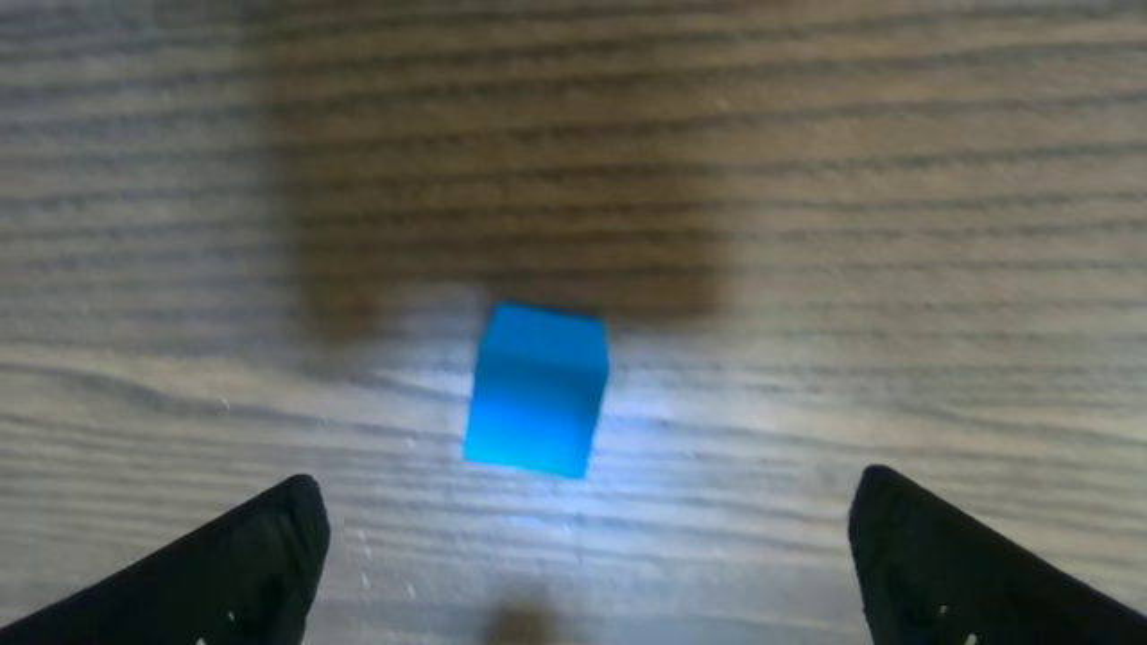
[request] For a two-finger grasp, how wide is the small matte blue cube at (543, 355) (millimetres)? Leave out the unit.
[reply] 25
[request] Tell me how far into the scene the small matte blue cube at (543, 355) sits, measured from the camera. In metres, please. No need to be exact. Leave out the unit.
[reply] 0.11
